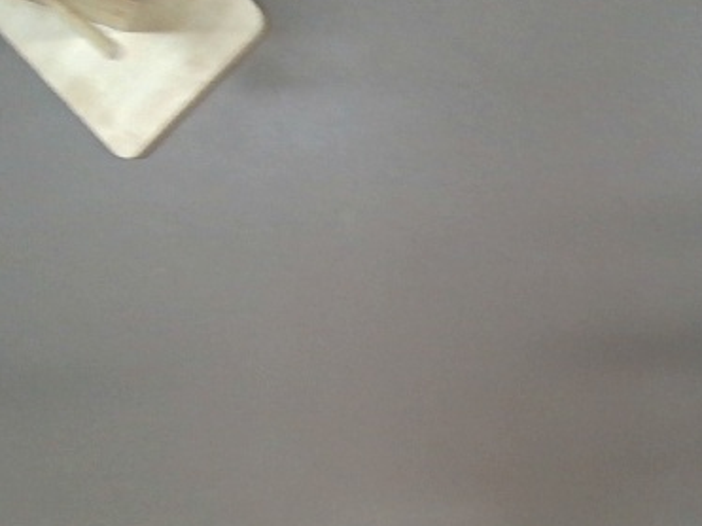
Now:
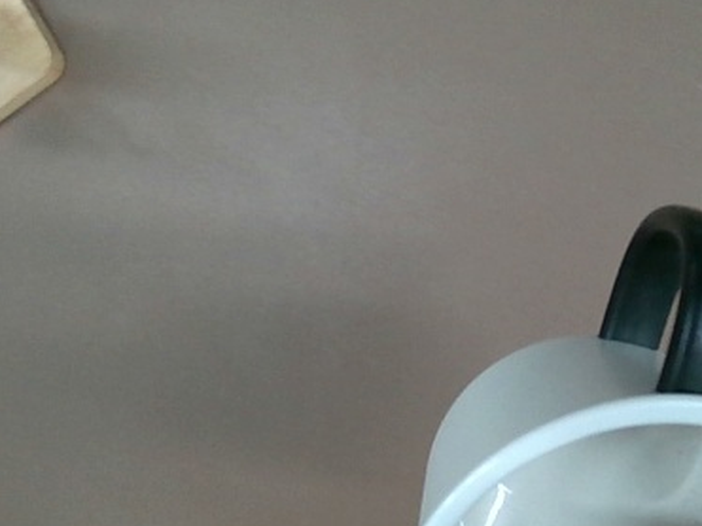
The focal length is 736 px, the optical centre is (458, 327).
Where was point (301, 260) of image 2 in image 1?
[489, 138]
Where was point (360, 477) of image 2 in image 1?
[561, 292]
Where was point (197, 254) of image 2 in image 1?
[405, 150]
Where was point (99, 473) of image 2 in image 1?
[353, 339]
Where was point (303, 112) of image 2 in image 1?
[472, 23]
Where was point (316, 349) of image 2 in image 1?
[512, 203]
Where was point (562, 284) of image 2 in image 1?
[689, 116]
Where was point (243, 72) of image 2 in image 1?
[418, 0]
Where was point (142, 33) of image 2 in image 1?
out of view
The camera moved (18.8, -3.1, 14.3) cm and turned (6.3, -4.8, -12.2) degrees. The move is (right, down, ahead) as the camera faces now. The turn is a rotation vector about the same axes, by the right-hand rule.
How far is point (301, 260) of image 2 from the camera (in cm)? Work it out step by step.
Same point in image 1: (489, 138)
Lens distortion: small
Corrected for the turn = (489, 138) rotated by (-6.3, 4.8, 12.2) degrees = (580, 237)
Parallax in x = 580 - 301 = 279 px
Pixels from centre = 580 - 458 = 122 px
Depth = (focal length · move right - pixels from centre · move ahead) / parallax = (736 · 18.8 - 122 · 14.3) / 279 = (13836.8 - 1744.6) / 279 = 12092.2 / 279 = 43.3 cm
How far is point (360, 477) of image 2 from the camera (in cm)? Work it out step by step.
Same point in image 1: (561, 292)
Lens distortion: small
Corrected for the turn = (561, 292) rotated by (-6.3, 4.8, 12.2) degrees = (621, 402)
Parallax in x = 621 - 360 = 261 px
Pixels from centre = 621 - 458 = 163 px
Depth = (focal length · move right - pixels from centre · move ahead) / parallax = (736 · 18.8 - 163 · 14.3) / 261 = (13836.8 - 2330.9) / 261 = 11505.9 / 261 = 44.1 cm
